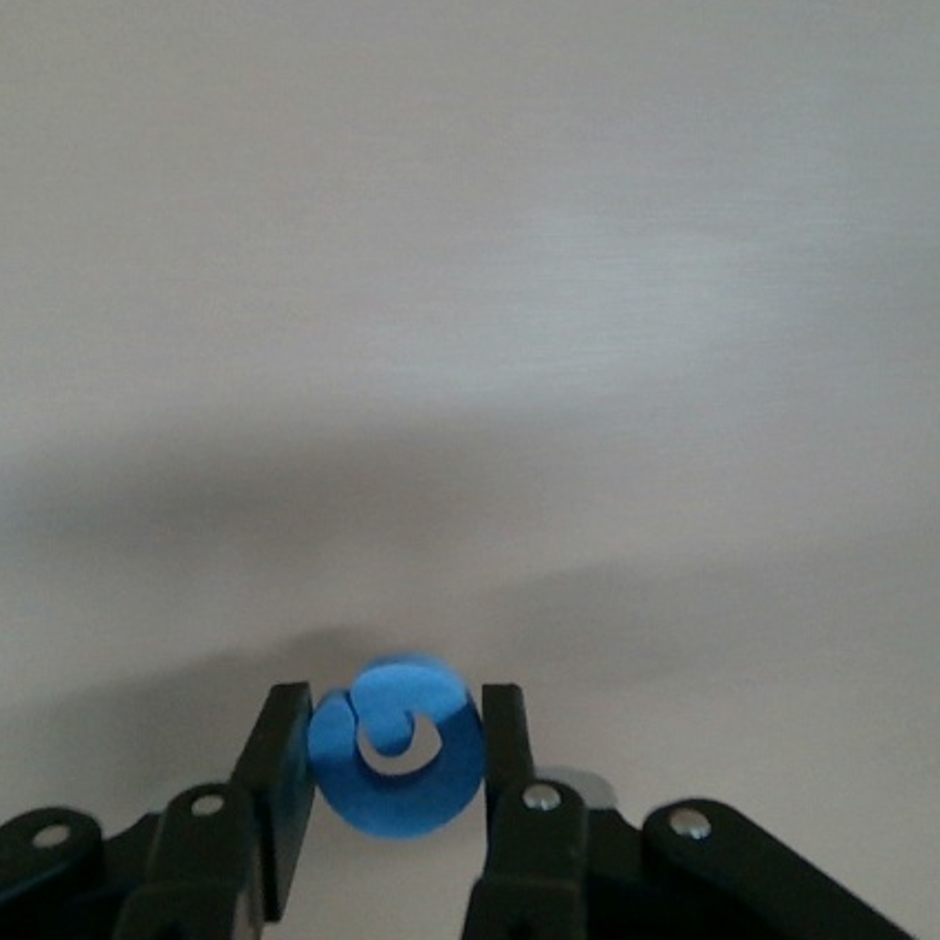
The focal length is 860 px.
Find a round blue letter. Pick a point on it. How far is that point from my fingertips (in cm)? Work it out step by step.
Where the fingertips would meet: at (396, 725), depth ≈ 16.4 cm
Round blue letter: at (395, 747), depth ≈ 14.7 cm
Ahead = object depth - fingertip depth = 14.7 - 16.4 = -1.7 cm
Right of the fingertips ≈ 0.1 cm
Down from the fingertips ≈ -0.2 cm
Straight-line distance = √(ahead² + right² + down²) = √((-1.7)² + 0.1² + (-0.2)²) = 1.7 cm
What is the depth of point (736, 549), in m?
0.204
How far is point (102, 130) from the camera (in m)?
0.198
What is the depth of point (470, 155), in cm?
19.9
